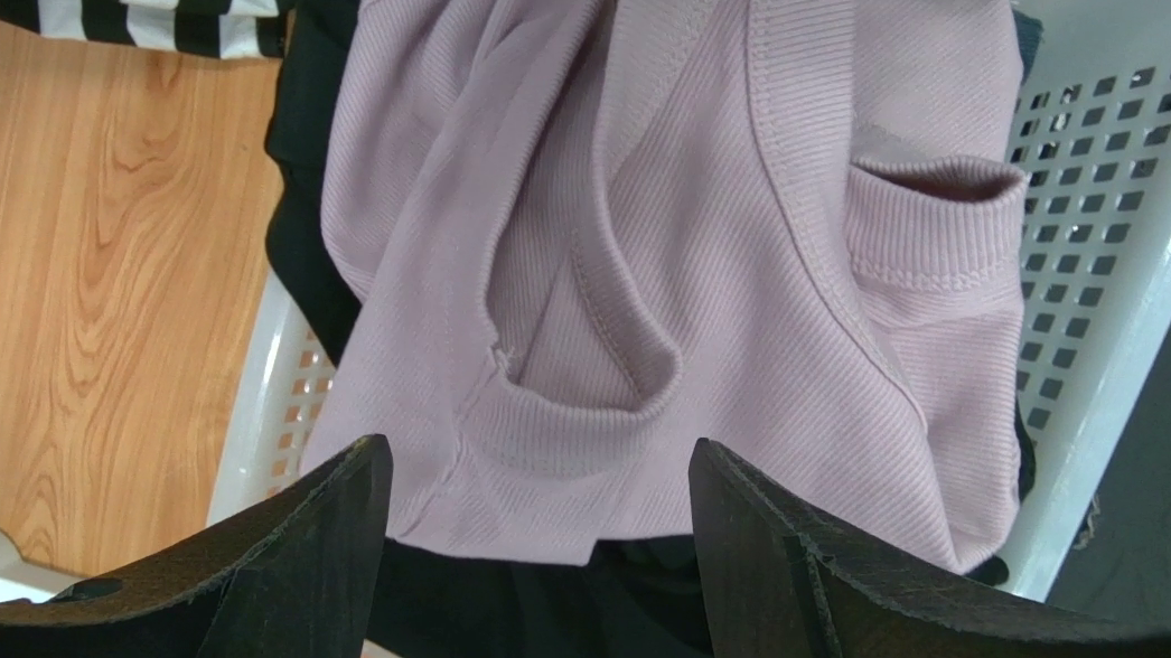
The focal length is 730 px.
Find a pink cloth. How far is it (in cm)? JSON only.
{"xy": [675, 193], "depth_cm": 17.7}
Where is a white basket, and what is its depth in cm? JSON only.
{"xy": [1143, 58], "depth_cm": 23.2}
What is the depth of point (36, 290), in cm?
36.6
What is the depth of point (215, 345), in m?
0.358
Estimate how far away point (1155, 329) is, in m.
0.213
